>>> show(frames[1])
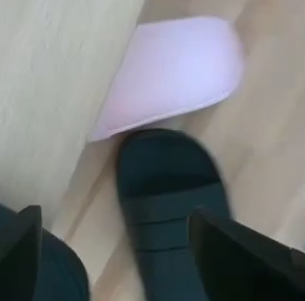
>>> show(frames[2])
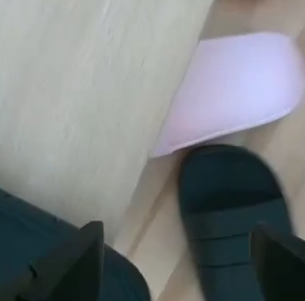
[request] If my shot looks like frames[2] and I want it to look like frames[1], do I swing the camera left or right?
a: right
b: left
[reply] a
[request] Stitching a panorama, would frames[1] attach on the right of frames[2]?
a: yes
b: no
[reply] a
